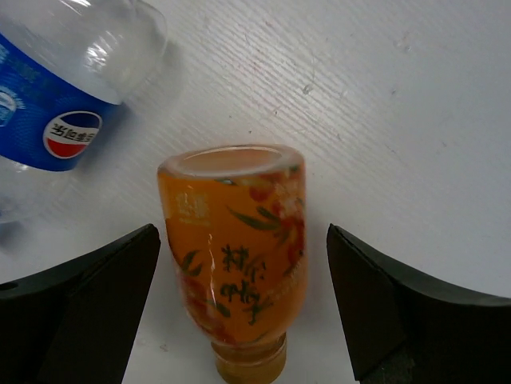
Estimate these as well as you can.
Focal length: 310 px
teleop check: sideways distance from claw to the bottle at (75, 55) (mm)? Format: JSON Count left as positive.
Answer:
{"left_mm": 95}
